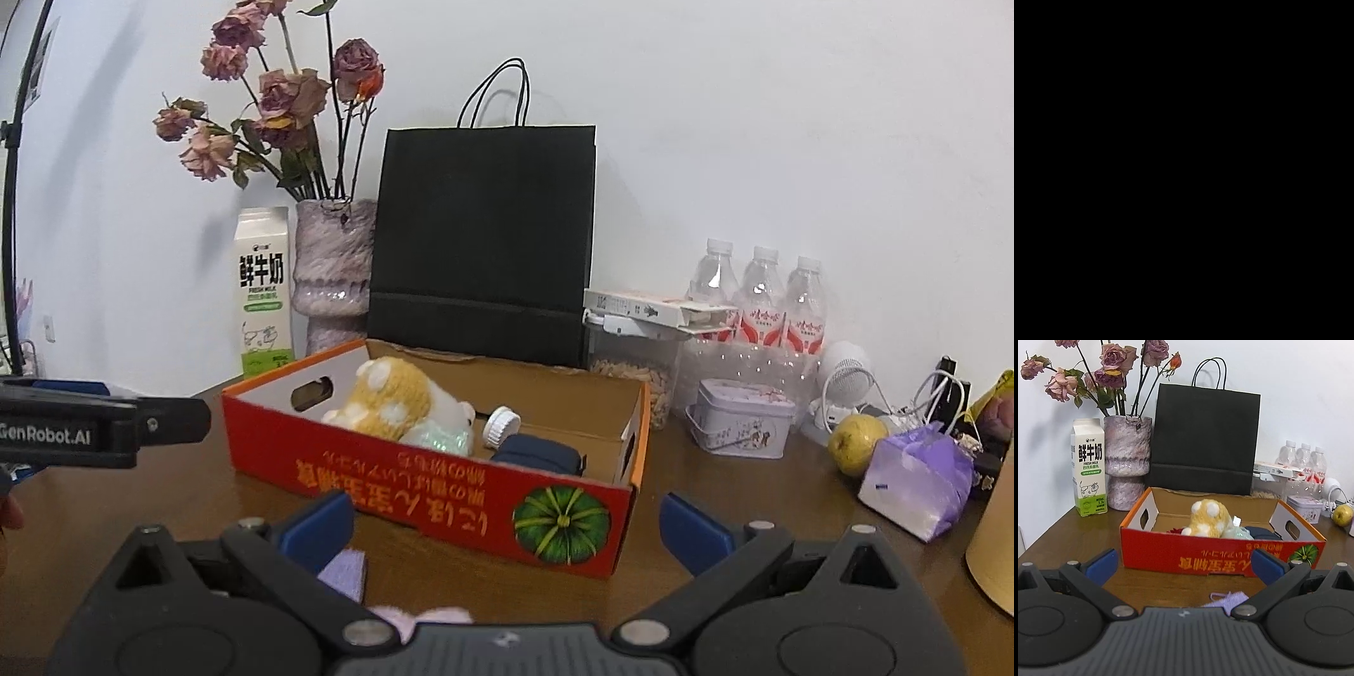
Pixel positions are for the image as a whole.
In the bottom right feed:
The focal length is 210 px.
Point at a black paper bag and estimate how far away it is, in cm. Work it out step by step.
Position in the image: (1203, 440)
Edges: (1152, 434), (1256, 445)
Size in pixels = √((1256 - 1152)² + (445 - 434)²) = 105 px
Physical size ≈ 25.1 cm
Depth = focal length × physical size / size in pixels = 210 × 25.1 / 105 = 50.2 cm
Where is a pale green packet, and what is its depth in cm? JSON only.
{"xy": [1237, 533], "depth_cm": 32.5}
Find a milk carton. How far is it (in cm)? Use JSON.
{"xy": [1089, 468], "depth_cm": 44.6}
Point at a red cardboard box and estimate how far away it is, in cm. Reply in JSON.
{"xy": [1221, 558], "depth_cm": 28.9}
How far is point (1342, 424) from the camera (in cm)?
57.4
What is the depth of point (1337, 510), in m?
0.513
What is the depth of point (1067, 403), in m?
0.534
